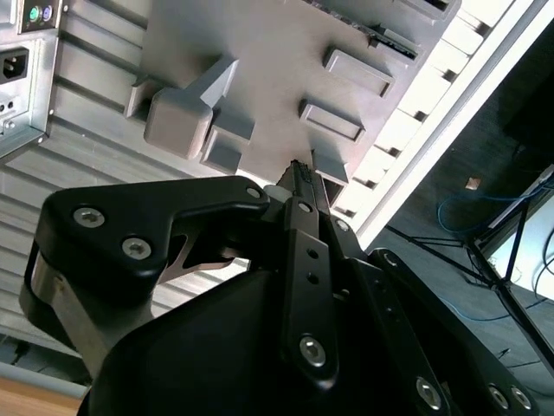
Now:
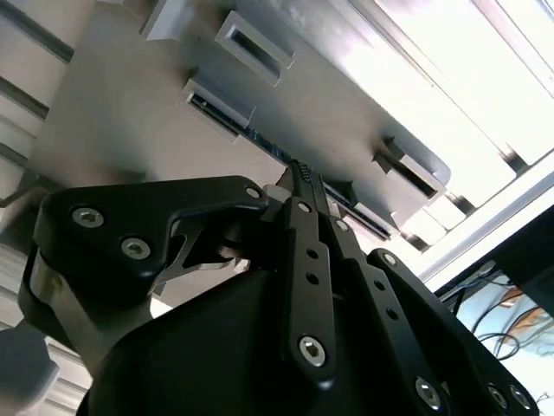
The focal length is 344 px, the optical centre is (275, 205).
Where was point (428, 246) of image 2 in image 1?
[456, 75]
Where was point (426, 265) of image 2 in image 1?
[457, 94]
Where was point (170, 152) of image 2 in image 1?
[238, 30]
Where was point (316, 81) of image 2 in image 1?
out of view
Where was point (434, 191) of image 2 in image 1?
[446, 4]
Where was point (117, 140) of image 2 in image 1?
[198, 30]
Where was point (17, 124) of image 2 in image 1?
[128, 37]
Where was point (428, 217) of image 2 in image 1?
[450, 45]
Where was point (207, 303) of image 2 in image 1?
on the gripper
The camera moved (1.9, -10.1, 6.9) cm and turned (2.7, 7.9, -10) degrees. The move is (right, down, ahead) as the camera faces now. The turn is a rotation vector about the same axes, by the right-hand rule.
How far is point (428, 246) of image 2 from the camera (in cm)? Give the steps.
Match in image 1: (456, 75)
Lens distortion: small
With the camera's turn undone = (456, 75) rotated by (-2.7, -7.9, 10) degrees = (414, 127)
Parallax in y = 127 - 246 = -119 px
Pixels from centre = 127 - 205 = -78 px
Depth = (focal length * move down - pixels from centre * move ahead) / parallax = (344 * (-10.1) - (-78) * 6.9) / (-119) = (-3474.4 - (-538.2)) / (-119) = -2936.2 / (-119) = 24.7 cm
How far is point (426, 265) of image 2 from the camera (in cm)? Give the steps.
Match in image 1: (457, 94)
Lens distortion: small
With the camera's turn undone = (457, 94) rotated by (-2.7, -7.9, 10) degrees = (412, 145)
Parallax in y = 145 - 265 = -120 px
Pixels from centre = 145 - 205 = -60 px
Depth = (focal length * move down - pixels from centre * move ahead) / parallax = (344 * (-10.1) - (-60) * 6.9) / (-120) = (-3474.4 - (-414)) / (-120) = -3060.4 / (-120) = 25.5 cm
